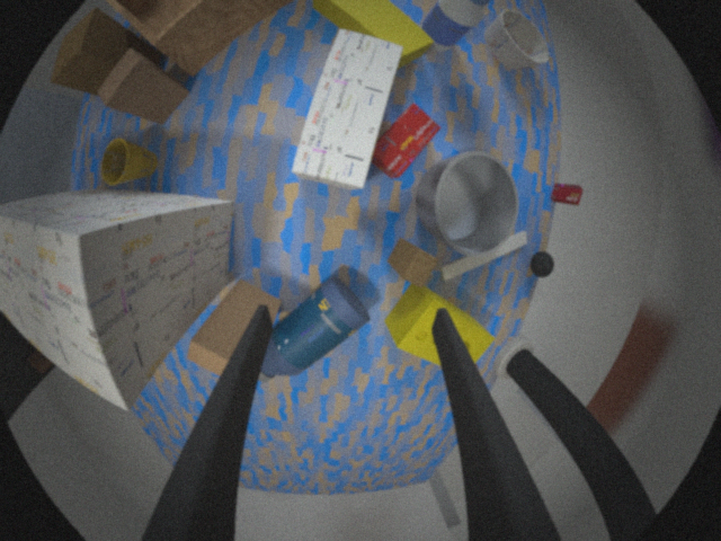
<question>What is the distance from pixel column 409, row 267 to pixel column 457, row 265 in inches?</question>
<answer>4.0</answer>
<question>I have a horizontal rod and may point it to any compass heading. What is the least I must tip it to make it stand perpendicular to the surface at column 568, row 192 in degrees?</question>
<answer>0</answer>
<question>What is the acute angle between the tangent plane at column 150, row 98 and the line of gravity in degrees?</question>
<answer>0</answer>
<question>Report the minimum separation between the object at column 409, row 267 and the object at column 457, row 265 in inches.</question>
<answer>1.6</answer>
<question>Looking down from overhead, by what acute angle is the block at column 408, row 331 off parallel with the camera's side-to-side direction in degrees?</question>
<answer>33</answer>
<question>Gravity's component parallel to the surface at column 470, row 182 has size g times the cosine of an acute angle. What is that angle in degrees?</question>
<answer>90</answer>
